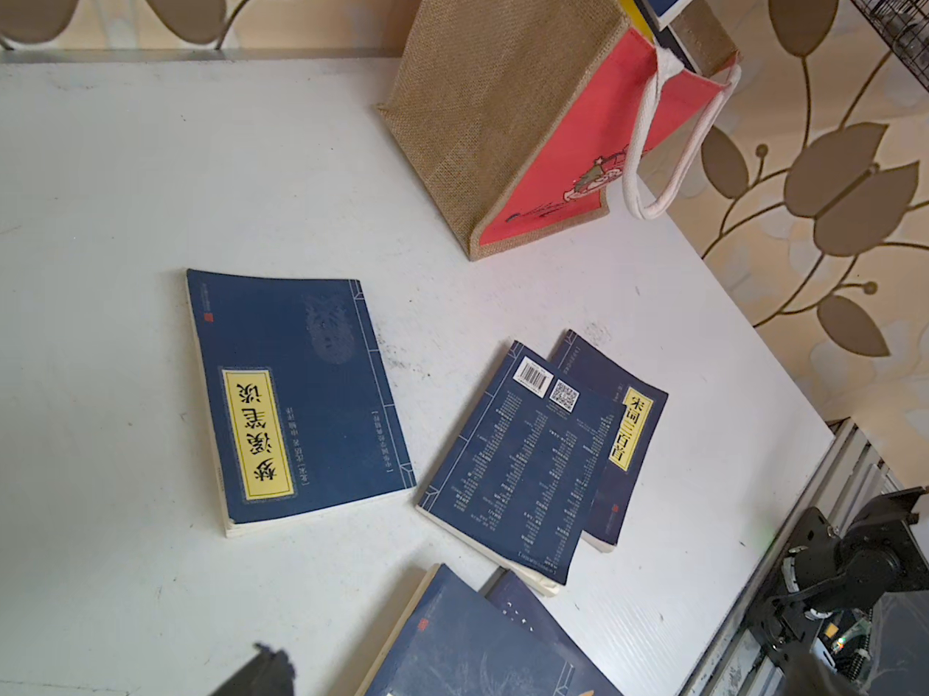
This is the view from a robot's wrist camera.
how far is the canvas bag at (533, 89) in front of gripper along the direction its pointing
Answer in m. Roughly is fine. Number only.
0.42

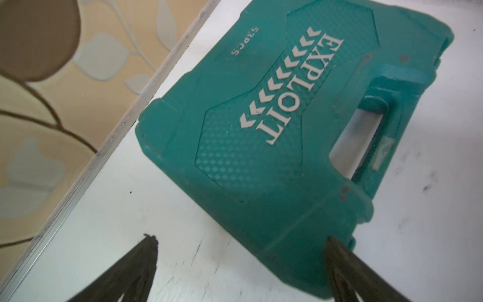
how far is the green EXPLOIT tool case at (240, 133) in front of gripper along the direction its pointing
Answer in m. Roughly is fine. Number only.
0.06

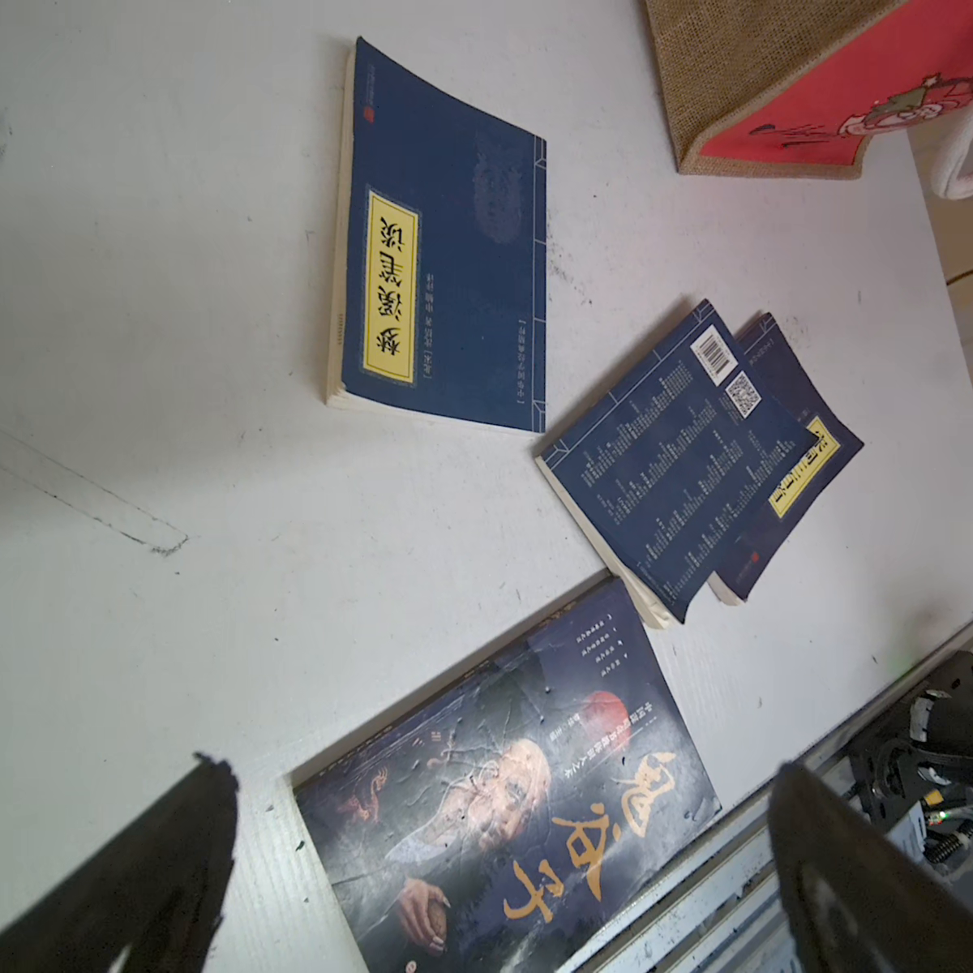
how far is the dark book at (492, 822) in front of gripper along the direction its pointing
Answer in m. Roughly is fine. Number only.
0.12

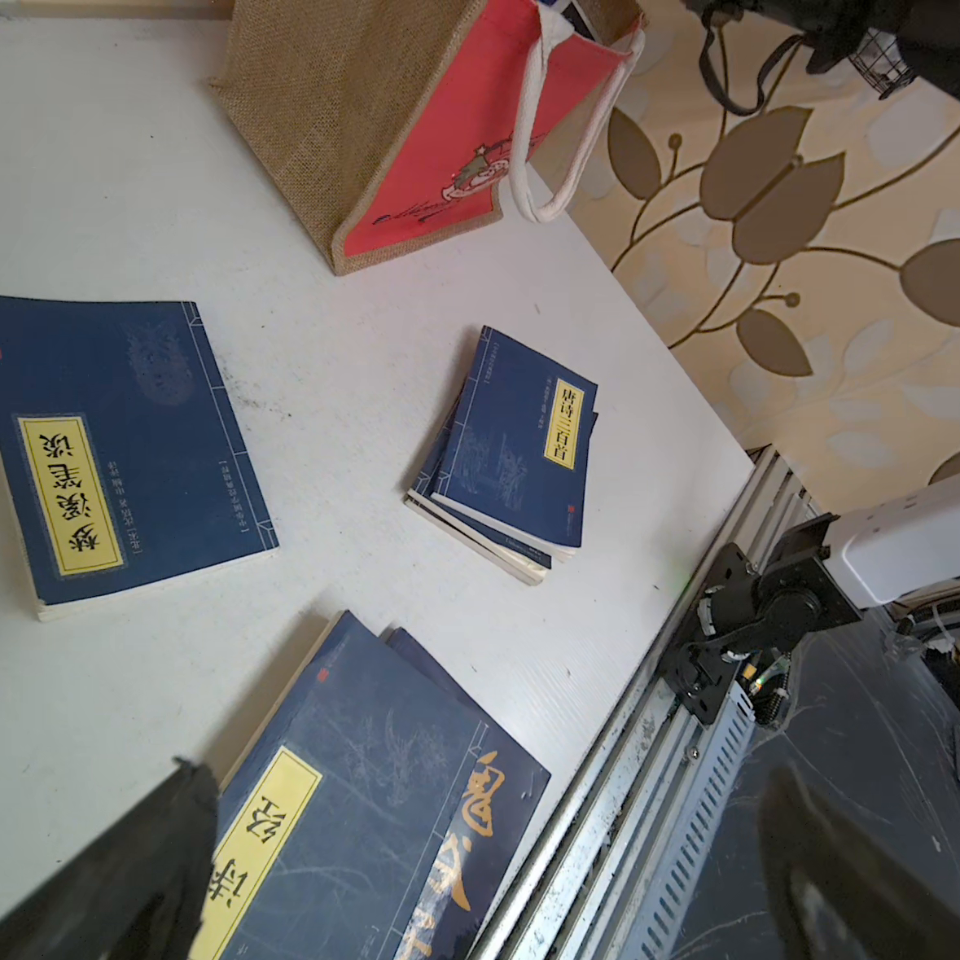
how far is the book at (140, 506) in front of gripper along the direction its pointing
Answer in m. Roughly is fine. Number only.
0.22

